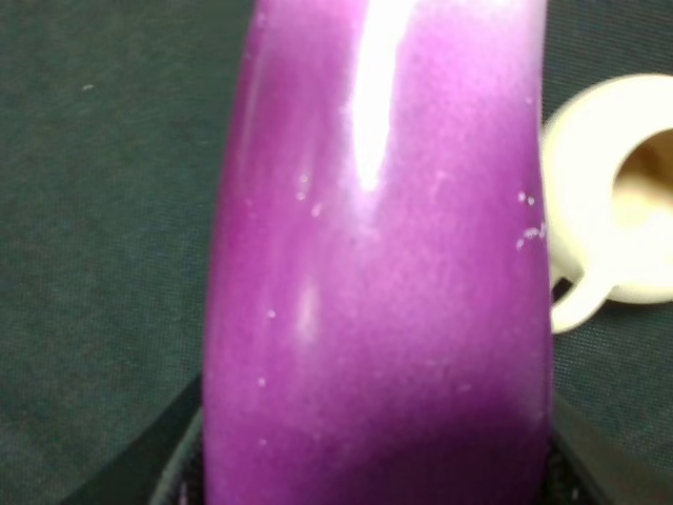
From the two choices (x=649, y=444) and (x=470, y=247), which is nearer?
(x=470, y=247)

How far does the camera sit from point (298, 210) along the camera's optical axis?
0.069m

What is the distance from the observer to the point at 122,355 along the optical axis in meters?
0.287

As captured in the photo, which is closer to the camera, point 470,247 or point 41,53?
point 470,247

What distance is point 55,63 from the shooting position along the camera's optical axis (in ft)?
0.878

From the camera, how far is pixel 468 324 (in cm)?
7.0

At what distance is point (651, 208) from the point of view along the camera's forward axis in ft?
0.904

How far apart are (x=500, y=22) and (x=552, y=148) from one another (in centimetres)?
17.3

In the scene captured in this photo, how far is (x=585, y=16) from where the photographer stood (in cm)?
26.8

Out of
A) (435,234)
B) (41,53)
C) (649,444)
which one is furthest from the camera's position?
(649,444)

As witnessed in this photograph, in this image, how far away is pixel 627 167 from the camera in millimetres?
271

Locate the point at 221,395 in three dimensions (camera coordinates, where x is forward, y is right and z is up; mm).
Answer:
(75, -13, -16)

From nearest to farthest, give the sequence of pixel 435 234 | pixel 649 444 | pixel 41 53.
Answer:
pixel 435 234, pixel 41 53, pixel 649 444

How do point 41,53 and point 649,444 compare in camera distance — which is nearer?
point 41,53

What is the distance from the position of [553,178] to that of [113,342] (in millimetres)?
199

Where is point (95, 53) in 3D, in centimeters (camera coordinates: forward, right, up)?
(26.7, -10.0, 8.5)

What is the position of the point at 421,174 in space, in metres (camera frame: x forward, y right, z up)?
(0.069, 0.009, 0.009)

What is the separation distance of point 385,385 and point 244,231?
0.93 inches

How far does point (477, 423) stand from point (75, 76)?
25.1 cm

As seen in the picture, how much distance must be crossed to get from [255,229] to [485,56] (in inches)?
1.27

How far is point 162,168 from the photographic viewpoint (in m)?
0.274

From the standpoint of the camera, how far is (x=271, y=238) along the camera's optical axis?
0.232 feet
